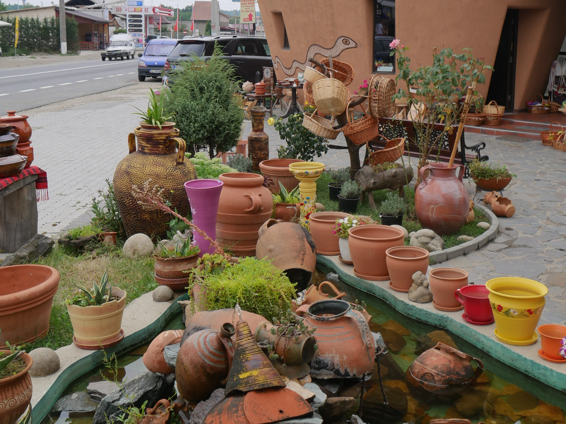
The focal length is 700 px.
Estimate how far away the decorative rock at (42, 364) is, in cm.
347.0
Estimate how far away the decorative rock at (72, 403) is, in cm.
326.8
